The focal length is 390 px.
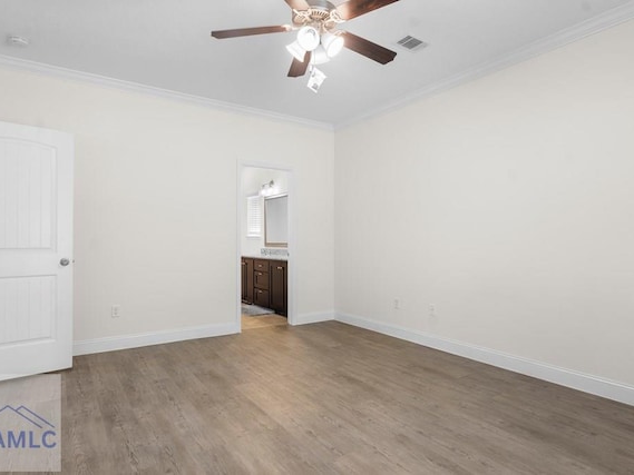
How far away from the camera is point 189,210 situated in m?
4.55

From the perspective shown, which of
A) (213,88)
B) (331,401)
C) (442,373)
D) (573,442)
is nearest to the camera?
(573,442)

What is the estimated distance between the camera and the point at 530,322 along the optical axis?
133 inches

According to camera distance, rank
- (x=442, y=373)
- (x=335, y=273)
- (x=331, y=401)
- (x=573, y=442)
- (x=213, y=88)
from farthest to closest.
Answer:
(x=335, y=273) > (x=213, y=88) > (x=442, y=373) > (x=331, y=401) > (x=573, y=442)

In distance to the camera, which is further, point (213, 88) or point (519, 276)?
point (213, 88)

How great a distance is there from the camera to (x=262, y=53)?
3.46 m

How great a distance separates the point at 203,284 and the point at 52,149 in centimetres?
205

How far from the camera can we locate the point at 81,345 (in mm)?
3883

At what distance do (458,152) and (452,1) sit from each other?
5.21 ft

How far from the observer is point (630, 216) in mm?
2824

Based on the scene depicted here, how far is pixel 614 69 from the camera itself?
2.91m

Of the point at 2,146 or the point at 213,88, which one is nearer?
the point at 2,146

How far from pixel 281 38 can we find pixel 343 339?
3.24 metres

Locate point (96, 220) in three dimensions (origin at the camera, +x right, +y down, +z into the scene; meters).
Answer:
(-2.27, -0.17, 3.98)

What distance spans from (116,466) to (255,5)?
9.90 feet

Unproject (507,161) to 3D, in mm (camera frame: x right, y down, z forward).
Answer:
(1759, -699, 3575)

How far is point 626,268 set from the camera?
2.84 metres

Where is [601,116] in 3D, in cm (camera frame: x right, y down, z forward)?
(218, -93, 297)

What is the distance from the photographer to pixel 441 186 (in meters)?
4.20

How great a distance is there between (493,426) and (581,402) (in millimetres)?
894

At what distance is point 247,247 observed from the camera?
8053mm

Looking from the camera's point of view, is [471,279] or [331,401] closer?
[331,401]

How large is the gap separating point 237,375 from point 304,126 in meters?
3.52
